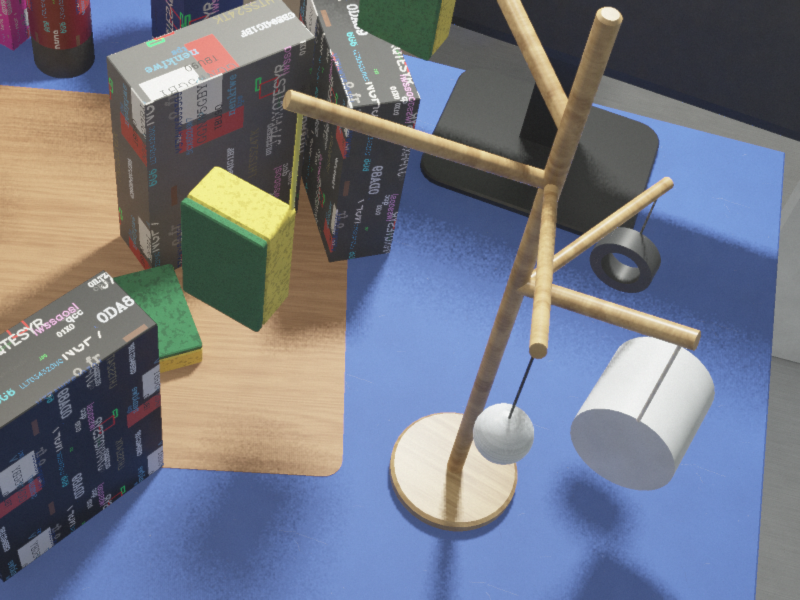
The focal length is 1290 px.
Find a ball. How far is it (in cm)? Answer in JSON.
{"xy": [503, 434], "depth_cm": 66.5}
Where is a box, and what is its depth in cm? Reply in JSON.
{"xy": [205, 117], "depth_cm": 103.6}
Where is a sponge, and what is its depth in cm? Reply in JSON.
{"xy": [236, 248], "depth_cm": 77.4}
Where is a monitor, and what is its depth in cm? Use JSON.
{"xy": [649, 53], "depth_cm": 116.3}
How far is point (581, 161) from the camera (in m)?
1.30
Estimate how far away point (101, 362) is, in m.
0.87
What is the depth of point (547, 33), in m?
1.19
